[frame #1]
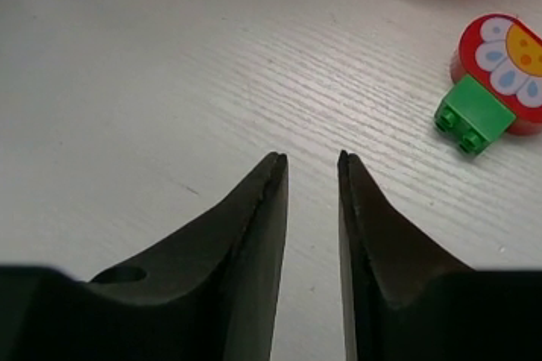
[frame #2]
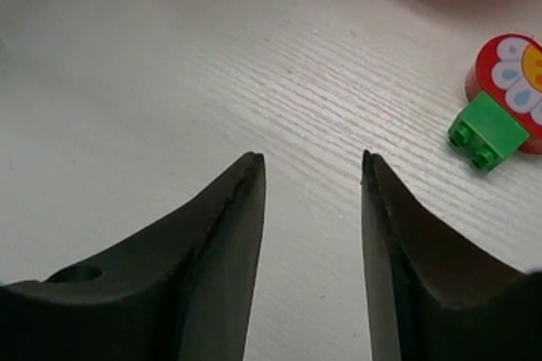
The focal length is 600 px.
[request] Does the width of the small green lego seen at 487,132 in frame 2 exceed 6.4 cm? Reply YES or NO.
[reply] NO
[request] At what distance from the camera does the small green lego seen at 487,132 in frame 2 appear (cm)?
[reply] Estimated at 29.1 cm.
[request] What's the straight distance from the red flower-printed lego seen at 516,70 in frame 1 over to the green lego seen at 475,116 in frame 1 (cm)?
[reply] Just about 3.1 cm.
